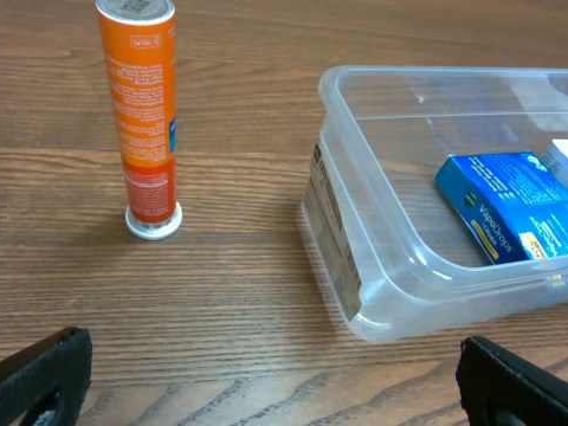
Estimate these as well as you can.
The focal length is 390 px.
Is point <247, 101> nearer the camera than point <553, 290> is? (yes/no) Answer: No.
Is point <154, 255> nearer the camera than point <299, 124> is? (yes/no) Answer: Yes.
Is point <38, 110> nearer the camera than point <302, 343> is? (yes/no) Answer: No.
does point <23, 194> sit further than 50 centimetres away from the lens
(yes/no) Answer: No.
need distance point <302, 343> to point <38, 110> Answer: approx 25.1 centimetres
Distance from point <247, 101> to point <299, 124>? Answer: approx 5.0 centimetres
